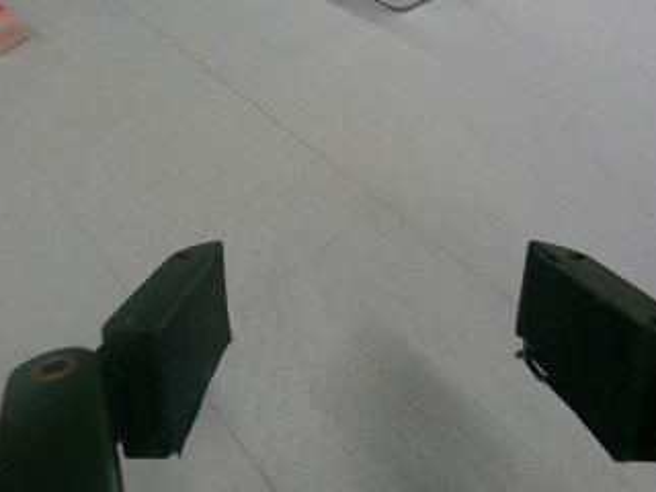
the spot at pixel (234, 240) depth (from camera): 16.3cm.
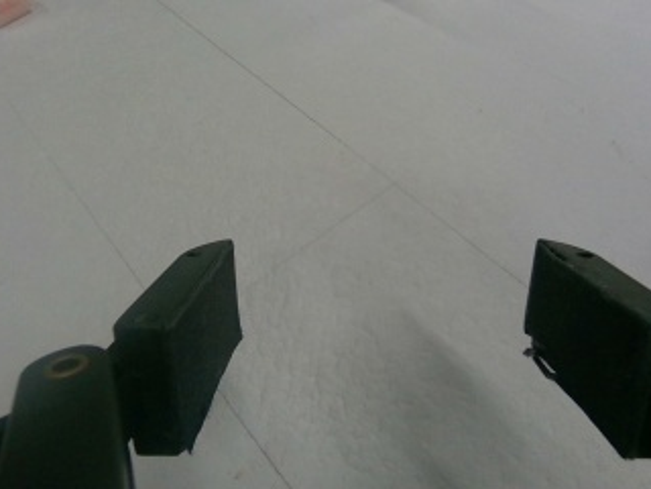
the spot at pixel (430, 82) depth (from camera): 20.5cm.
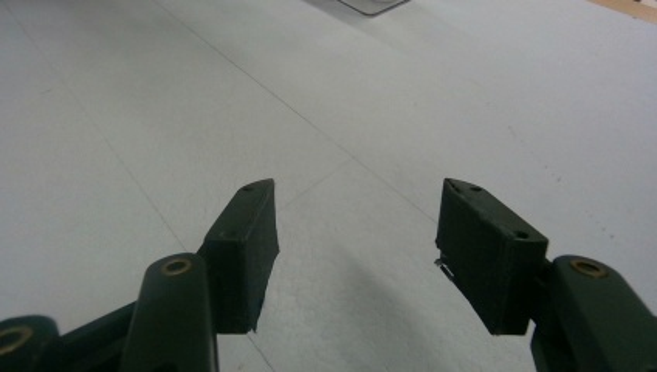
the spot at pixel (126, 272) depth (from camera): 13.8cm.
